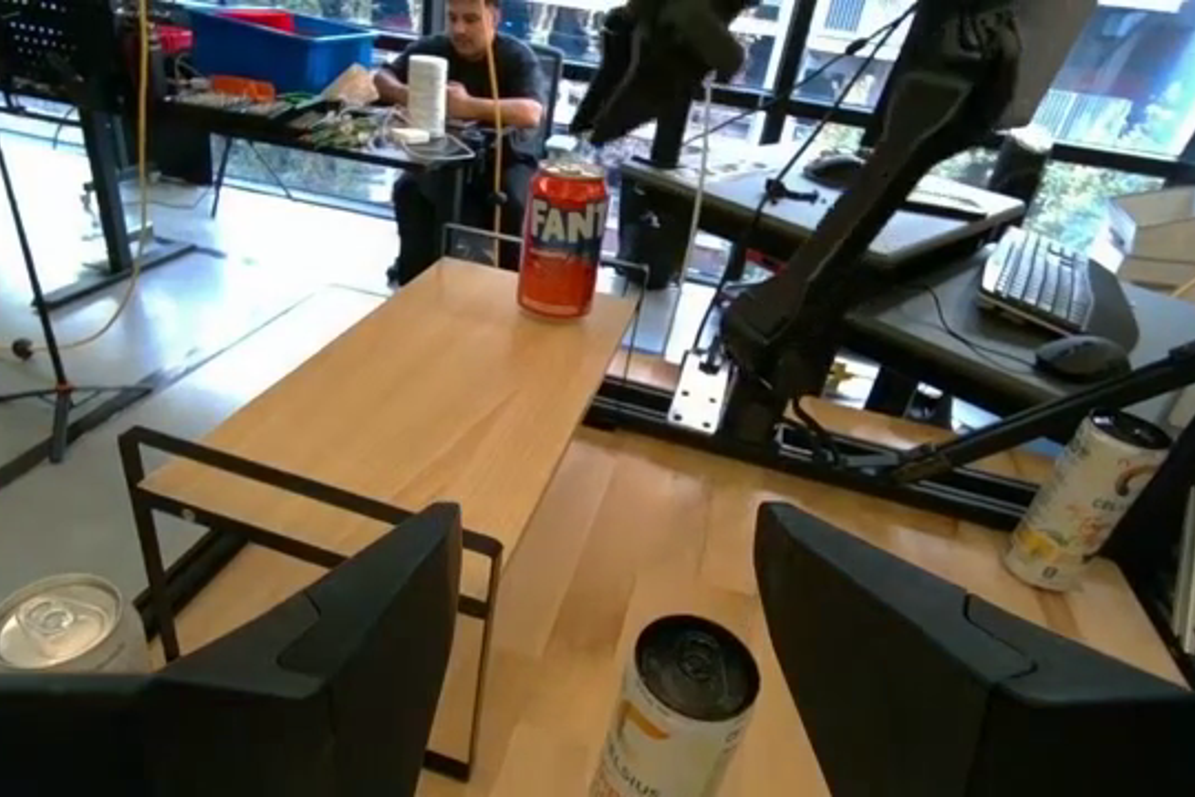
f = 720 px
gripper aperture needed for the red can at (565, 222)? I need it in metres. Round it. 0.06 m
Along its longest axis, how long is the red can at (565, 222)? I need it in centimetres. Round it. My estimate is 12 cm.
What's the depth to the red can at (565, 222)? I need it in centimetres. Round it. The red can at (565, 222) sits about 56 cm away.
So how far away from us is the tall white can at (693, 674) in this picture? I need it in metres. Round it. Close to 0.30 m.
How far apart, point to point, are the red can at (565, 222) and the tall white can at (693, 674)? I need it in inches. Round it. That's roughly 15 in.
